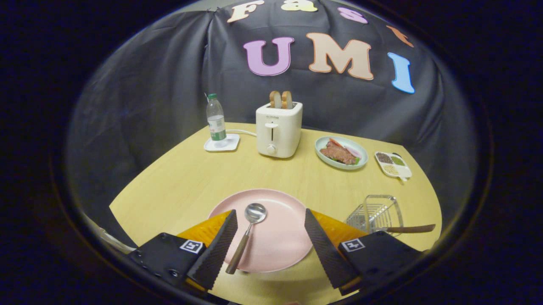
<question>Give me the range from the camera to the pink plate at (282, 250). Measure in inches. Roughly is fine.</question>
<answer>around 8in</answer>
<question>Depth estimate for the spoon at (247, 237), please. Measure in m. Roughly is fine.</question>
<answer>around 0.20m</answer>
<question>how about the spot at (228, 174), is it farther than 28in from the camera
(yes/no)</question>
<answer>no</answer>
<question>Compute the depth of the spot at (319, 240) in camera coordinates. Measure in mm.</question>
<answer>around 91mm</answer>
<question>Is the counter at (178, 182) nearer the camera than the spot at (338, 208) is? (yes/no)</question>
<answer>no</answer>
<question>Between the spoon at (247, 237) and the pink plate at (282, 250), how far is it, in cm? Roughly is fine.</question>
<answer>around 7cm</answer>
